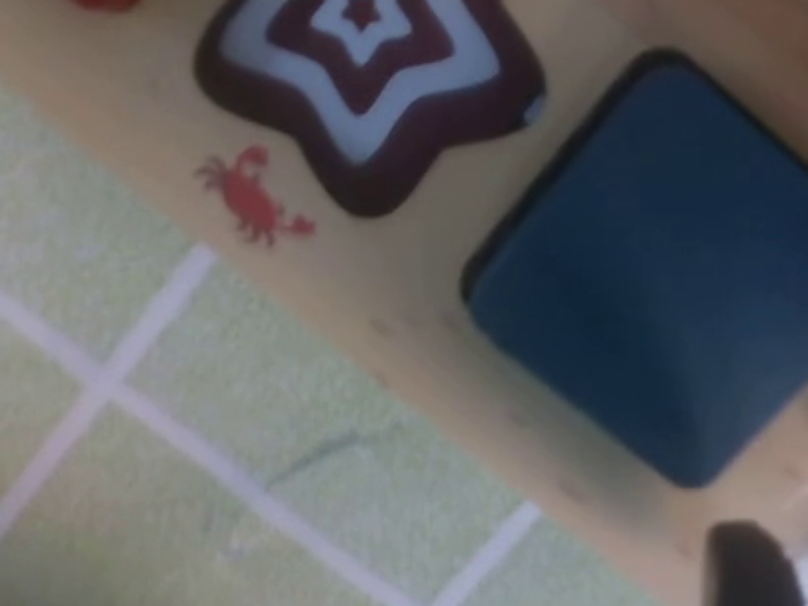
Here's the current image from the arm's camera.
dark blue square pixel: column 683, row 261
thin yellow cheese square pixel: No thin yellow cheese square visible
